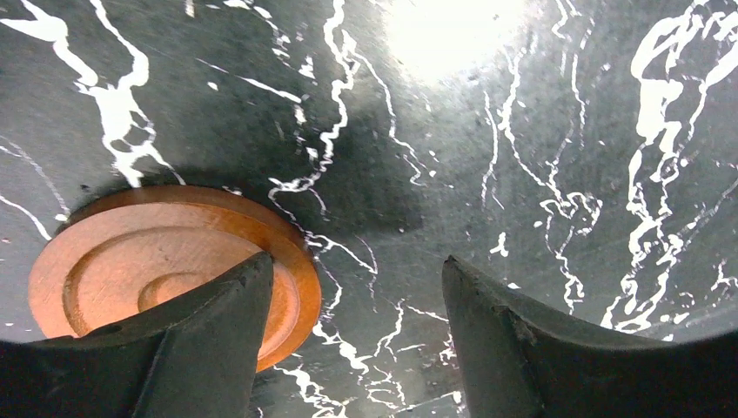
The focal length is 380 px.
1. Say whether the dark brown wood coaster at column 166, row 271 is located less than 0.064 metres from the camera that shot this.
No.
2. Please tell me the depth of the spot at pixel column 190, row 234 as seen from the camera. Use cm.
13.8 centimetres.
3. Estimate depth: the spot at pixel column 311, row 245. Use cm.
16.1 centimetres.
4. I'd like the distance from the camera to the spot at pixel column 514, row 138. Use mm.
147 millimetres.
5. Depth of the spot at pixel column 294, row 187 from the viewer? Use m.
0.143 metres.
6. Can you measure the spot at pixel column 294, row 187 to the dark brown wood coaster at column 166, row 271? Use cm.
6.0 centimetres.
